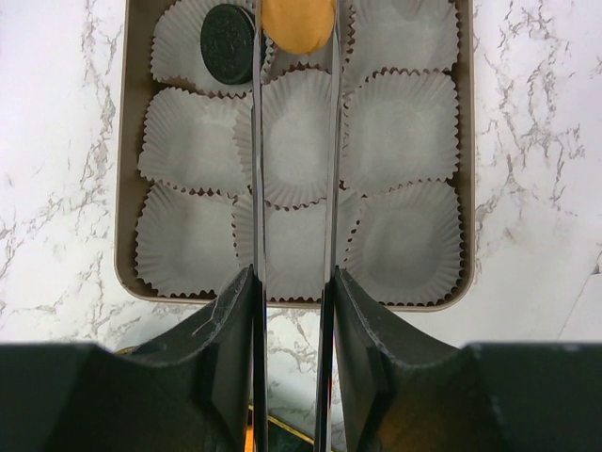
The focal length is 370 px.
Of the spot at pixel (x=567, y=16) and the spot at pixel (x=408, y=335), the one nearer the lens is the spot at pixel (x=408, y=335).
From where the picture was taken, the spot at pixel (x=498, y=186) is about 8.9 inches away.
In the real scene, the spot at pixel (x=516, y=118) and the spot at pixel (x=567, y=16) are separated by 2.7 inches, point to point.
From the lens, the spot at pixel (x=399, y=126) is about 8.4 inches away.
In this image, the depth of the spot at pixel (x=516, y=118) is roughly 8.9 inches.
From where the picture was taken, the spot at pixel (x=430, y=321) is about 8.9 inches away.
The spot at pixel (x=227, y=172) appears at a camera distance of 9.6 inches.
